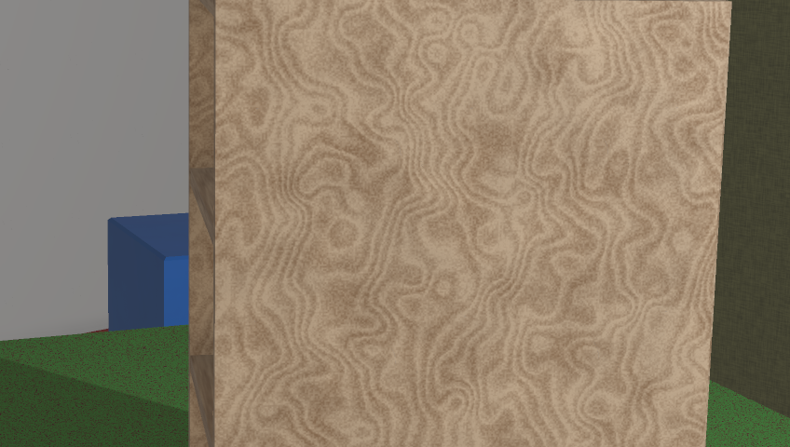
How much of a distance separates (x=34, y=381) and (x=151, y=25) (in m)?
2.959

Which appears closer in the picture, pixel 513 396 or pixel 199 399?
pixel 513 396

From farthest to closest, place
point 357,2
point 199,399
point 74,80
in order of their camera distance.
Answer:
point 74,80 → point 199,399 → point 357,2

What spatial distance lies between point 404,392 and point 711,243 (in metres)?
0.215

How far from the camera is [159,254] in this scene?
220.2 centimetres

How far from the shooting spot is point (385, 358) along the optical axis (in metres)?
1.112

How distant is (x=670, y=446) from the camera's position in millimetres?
1158

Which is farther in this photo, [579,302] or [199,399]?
[199,399]

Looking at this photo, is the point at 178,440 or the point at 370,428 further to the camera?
the point at 178,440

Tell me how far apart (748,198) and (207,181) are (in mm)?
2919

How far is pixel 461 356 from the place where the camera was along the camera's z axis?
1120mm

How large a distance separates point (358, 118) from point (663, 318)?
0.777ft

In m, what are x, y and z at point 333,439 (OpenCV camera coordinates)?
(-0.039, 0.134, 1.116)

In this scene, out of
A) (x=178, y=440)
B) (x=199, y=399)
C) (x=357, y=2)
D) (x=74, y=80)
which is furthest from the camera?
(x=74, y=80)

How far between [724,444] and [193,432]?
53.8 centimetres

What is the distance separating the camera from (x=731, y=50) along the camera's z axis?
3.999 meters

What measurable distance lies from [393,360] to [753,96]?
2.990 metres

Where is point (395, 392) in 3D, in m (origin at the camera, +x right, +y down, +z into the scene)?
(0.000, 0.105, 1.117)

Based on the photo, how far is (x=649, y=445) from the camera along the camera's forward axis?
1155 mm

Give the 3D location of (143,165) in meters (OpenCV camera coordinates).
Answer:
(-0.657, -0.152, 4.700)

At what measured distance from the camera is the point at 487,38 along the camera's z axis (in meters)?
1.083

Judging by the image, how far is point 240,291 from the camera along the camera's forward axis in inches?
42.79

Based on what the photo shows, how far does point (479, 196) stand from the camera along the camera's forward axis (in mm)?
1101
